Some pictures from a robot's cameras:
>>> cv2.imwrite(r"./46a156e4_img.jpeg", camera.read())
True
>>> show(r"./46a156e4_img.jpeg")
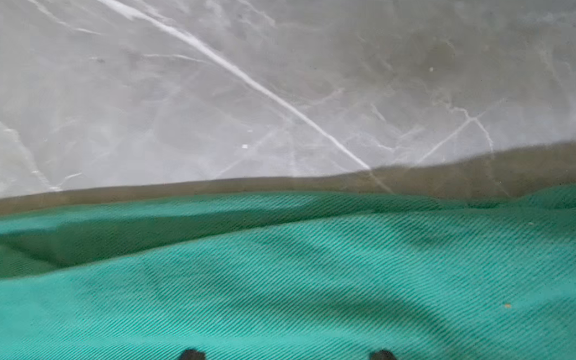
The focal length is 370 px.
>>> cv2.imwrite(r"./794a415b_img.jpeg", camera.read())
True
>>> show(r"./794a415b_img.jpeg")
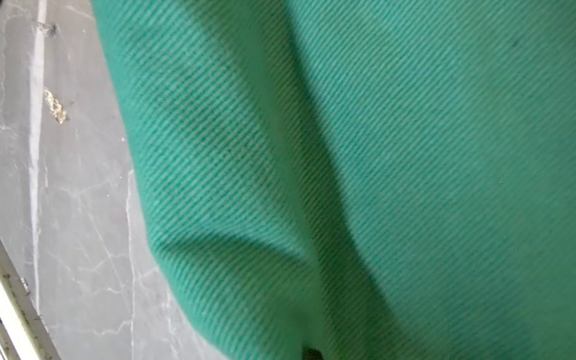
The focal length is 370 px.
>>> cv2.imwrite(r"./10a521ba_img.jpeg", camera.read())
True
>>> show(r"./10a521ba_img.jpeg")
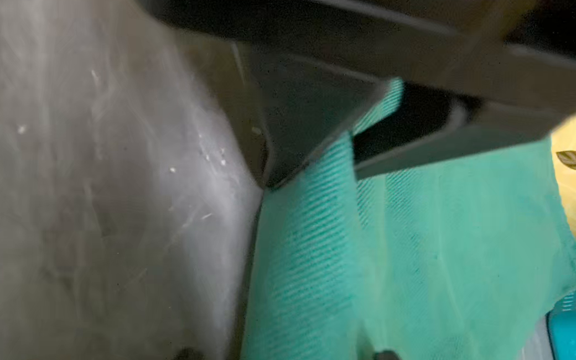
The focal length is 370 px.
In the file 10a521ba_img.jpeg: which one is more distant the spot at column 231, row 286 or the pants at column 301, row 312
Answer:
The spot at column 231, row 286.
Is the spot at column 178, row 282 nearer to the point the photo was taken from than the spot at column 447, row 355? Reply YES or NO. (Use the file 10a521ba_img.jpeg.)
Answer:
YES.
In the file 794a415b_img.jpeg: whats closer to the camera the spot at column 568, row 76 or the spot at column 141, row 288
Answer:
The spot at column 568, row 76.
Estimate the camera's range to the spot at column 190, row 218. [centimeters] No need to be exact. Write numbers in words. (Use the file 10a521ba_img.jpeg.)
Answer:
Ten centimetres.
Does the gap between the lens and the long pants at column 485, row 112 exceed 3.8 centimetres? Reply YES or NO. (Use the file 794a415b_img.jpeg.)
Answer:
YES.
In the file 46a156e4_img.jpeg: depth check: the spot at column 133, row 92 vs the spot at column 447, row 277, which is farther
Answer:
The spot at column 133, row 92.
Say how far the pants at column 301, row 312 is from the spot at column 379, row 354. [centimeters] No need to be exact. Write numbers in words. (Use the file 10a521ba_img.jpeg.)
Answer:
Two centimetres.
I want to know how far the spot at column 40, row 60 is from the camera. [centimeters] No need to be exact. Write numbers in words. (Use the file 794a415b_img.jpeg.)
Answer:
Fourteen centimetres.
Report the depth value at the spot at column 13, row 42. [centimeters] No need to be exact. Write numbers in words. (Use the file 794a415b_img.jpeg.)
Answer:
Fourteen centimetres.
